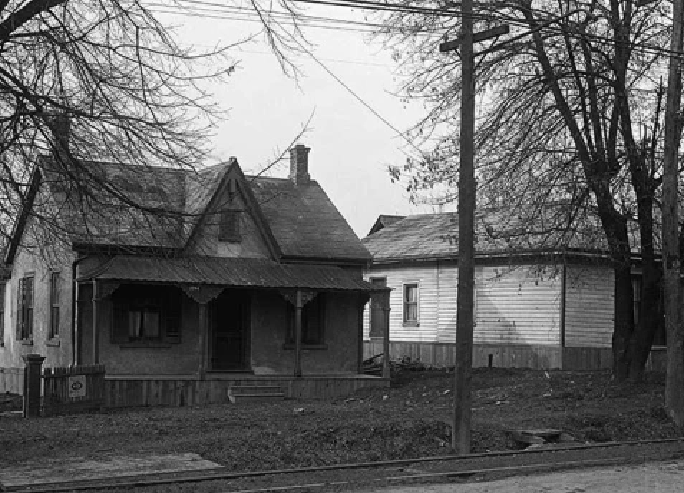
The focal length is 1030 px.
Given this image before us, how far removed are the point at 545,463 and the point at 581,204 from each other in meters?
7.87

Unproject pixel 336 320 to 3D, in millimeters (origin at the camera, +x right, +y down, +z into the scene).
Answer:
(-159, 2064, 28719)

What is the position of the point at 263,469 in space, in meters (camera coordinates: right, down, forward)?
(-1.10, 3.10, 14.28)

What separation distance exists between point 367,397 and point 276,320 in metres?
3.50

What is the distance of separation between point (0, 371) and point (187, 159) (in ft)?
55.4

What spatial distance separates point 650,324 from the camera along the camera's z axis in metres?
23.4

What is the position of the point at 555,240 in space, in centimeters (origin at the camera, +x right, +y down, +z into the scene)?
(469, -14, 2252)

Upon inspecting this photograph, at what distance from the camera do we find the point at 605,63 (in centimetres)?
2085

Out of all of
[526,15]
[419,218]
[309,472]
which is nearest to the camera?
[309,472]

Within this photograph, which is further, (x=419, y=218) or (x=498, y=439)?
(x=419, y=218)

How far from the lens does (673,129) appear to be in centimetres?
1860

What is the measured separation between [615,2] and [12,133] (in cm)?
1277

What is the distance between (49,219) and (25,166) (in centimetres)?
83

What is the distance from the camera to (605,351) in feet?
104

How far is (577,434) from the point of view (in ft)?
59.0

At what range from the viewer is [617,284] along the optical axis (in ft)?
78.5

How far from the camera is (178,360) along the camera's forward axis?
85.2 feet

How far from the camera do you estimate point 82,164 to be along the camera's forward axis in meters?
14.3

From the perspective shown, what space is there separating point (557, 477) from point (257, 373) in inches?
562

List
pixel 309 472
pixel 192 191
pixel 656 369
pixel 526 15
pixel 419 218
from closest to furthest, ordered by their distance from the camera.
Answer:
pixel 309 472, pixel 526 15, pixel 192 191, pixel 656 369, pixel 419 218

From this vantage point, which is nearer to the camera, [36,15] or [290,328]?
[36,15]

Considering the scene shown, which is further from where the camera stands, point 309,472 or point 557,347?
point 557,347

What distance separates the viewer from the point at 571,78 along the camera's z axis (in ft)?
69.8
